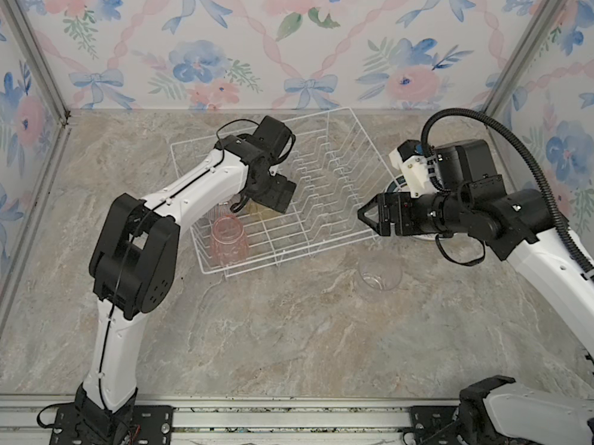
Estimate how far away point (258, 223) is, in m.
0.991
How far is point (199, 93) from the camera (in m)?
1.224
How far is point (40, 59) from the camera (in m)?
1.106
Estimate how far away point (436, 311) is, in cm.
89.0
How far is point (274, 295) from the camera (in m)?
0.908
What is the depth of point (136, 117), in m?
1.221
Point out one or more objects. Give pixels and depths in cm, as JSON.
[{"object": "pink glass cup", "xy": [229, 244], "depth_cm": 87.1}, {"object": "clear glass cup", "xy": [378, 279], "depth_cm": 92.5}]
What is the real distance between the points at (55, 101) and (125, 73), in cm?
21.3
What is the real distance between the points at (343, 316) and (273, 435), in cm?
24.9
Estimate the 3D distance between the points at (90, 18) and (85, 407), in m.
0.805
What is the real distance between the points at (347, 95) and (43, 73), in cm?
79.7
